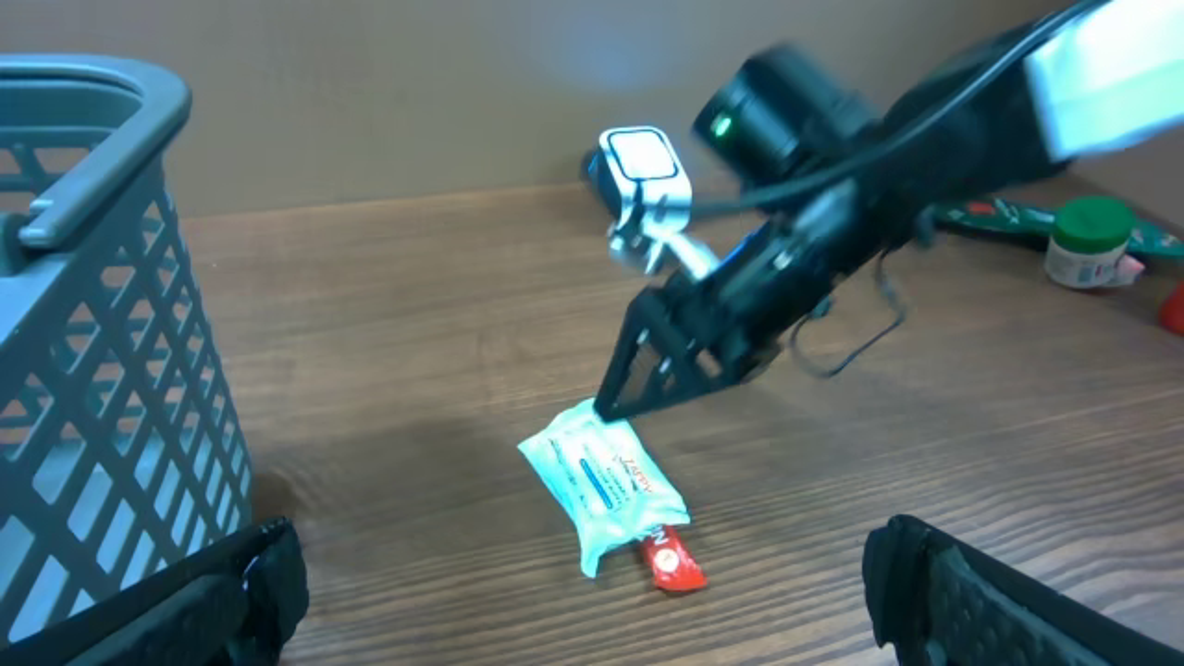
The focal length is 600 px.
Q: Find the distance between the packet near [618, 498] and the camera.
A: I'd estimate 15.5in.
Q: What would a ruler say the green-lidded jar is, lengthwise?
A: That's around 4.2in.
